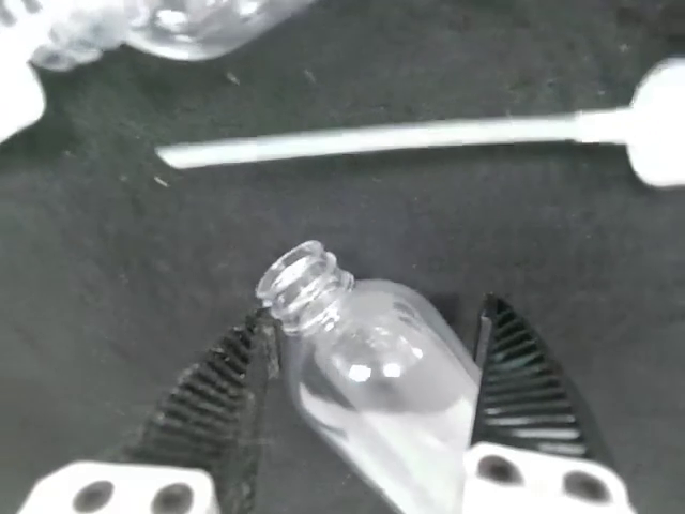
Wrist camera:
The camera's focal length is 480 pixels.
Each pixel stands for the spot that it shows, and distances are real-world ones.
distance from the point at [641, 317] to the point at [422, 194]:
3 inches
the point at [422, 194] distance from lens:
5 inches
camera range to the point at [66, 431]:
6 inches
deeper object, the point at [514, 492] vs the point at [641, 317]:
the point at [641, 317]
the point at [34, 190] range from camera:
5 inches
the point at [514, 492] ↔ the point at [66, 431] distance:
6 inches
